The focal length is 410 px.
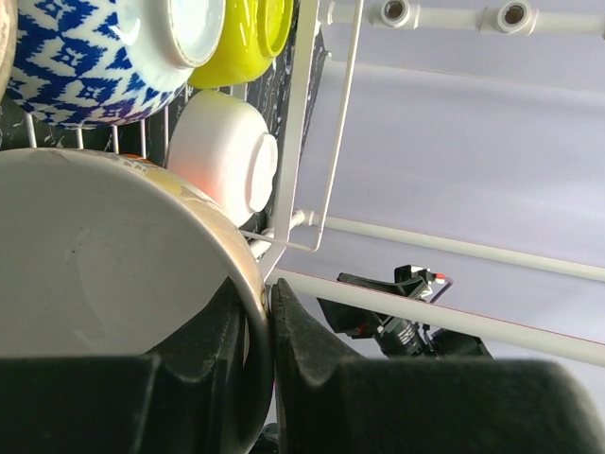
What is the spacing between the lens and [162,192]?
112 millimetres

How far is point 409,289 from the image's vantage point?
577mm

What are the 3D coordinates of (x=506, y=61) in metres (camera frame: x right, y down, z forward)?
(0.419, -0.341, 0.883)

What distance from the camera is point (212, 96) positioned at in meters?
0.283

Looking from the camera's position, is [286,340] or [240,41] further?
[240,41]

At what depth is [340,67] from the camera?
97.5cm

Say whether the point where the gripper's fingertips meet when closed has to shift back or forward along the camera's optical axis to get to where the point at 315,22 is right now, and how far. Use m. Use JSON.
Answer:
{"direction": "forward", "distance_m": 0.164}

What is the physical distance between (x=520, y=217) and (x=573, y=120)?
224 millimetres

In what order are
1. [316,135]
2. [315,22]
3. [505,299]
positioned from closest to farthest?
[315,22], [505,299], [316,135]

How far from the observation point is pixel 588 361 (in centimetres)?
46.6

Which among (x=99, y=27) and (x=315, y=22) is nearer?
(x=99, y=27)

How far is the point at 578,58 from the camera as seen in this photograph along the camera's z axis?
88.2cm

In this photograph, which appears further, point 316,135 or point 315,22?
point 316,135

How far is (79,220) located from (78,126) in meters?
0.048

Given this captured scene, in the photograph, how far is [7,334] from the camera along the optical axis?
14.6 cm

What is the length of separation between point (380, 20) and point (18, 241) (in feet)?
1.938

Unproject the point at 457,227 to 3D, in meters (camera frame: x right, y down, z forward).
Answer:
(0.321, 0.001, 0.887)

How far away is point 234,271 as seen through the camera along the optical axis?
11.0 cm

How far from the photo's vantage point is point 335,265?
91.5 cm

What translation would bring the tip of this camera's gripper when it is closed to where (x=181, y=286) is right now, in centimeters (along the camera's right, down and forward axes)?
(-3.1, 0.4, 0.9)

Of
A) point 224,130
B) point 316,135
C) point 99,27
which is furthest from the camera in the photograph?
point 316,135

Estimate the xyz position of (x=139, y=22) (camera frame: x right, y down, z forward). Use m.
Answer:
(-0.057, -0.071, 0.137)

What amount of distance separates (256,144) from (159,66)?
0.135 meters

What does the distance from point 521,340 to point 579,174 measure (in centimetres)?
54.7

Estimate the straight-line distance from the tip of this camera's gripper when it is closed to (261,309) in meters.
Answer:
0.039

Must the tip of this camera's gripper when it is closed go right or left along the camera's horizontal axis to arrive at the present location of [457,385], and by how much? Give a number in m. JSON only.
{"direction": "right", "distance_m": 0.029}

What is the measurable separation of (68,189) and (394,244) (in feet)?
2.661
